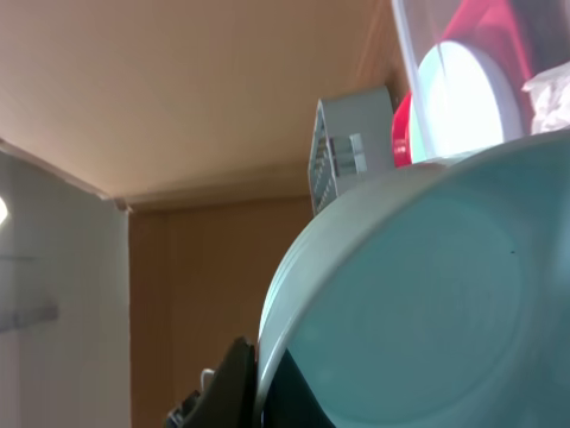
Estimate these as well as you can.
Operator: Of the two, pixel (259, 119) and pixel (184, 326), which one is farther back?
Robot: pixel (184, 326)
Operator: What depth would a depth sensor at the camera report for pixel (128, 282)? Report lengths in cm.
Robot: about 121.3 cm
Operator: Tell me the distance from the camera to pixel (254, 358). Report lengths in cm.
Robot: about 8.4 cm
Operator: Say how far pixel (259, 119) is from pixel (184, 326). Report lengths in cm.
Robot: about 69.2 cm
Operator: What distance is pixel (105, 328) from the camera at? Report lengths in cm.
Robot: about 265.2 cm
Operator: How far from pixel (128, 282) is pixel (105, 328)? Report lengths in cm.
Robot: about 174.1 cm
Operator: Give me the range from the camera to pixel (425, 60). Report lengths in cm.
Robot: about 38.4 cm
Operator: Measure pixel (425, 60) to pixel (460, 327), straight line. Report lengths in cm.
Robot: about 31.8 cm
